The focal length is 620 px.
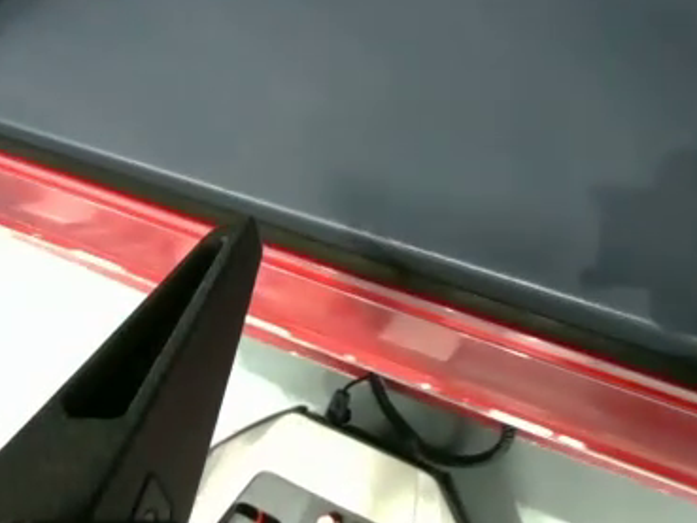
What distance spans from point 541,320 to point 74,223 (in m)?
0.15

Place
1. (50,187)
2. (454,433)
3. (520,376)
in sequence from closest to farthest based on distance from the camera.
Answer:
(520,376) < (50,187) < (454,433)

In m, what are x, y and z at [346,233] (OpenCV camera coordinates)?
(0.000, -0.007, 0.170)

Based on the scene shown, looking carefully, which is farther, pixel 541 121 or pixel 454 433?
pixel 454 433

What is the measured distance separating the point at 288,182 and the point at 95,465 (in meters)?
0.12

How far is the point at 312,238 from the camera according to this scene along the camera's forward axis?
0.18m

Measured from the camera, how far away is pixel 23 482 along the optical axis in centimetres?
7.4

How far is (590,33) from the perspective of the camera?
164 mm

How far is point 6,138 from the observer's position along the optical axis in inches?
8.93

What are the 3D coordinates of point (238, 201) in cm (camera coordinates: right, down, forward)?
(-3.0, -1.7, 18.5)

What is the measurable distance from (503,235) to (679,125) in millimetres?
54

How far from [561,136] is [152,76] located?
0.13 m

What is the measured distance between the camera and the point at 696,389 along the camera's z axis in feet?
0.41

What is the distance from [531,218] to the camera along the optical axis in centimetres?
15.4

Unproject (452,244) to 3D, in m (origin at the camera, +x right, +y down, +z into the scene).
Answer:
(0.027, -0.004, 0.159)

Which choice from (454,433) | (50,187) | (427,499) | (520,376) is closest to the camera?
(520,376)

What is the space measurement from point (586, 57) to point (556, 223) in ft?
0.16

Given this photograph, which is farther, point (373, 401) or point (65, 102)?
point (373, 401)

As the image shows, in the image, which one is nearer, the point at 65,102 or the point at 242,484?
the point at 65,102

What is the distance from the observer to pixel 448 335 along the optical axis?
0.15 meters

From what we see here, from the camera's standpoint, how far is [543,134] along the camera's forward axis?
0.524 ft

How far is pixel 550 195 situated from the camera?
6.07 inches

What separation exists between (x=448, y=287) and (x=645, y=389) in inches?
2.13
